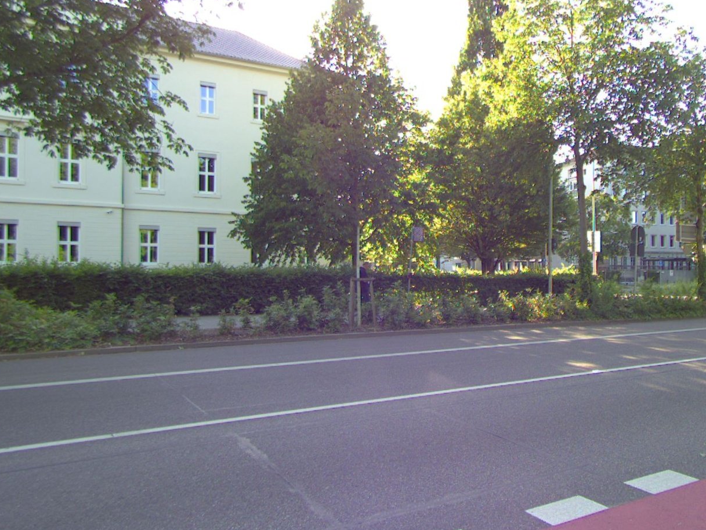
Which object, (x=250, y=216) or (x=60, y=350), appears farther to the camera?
(x=250, y=216)

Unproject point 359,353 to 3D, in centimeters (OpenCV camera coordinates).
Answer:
(14, 147, 984)

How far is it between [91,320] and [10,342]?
191 cm

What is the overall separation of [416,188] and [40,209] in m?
19.2

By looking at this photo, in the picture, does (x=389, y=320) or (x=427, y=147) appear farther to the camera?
(x=427, y=147)

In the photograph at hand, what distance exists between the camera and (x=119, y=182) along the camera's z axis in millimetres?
31291

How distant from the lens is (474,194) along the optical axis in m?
25.5

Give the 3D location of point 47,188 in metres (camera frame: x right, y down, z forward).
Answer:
(-15.08, -3.63, 29.49)

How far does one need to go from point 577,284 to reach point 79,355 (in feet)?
48.4

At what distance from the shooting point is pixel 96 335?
11.9 m

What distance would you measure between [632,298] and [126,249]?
25.0 metres

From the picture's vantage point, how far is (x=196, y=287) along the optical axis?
18.2 meters

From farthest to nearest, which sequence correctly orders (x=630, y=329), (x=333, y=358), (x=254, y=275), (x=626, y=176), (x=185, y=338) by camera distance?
1. (x=626, y=176)
2. (x=254, y=275)
3. (x=630, y=329)
4. (x=185, y=338)
5. (x=333, y=358)

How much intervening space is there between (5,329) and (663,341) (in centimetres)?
1262

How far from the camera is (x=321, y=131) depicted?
13880 mm

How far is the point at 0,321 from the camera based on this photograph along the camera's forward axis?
11105mm

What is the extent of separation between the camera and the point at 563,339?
1172 centimetres

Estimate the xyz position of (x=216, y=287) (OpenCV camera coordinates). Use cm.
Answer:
(-433, 69, 1860)

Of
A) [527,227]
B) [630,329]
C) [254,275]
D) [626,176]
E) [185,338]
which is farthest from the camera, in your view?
[527,227]

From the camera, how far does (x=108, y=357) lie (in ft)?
33.0

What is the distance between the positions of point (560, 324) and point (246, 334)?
28.4 feet

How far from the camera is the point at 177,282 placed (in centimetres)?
1799

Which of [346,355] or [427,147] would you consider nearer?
[346,355]
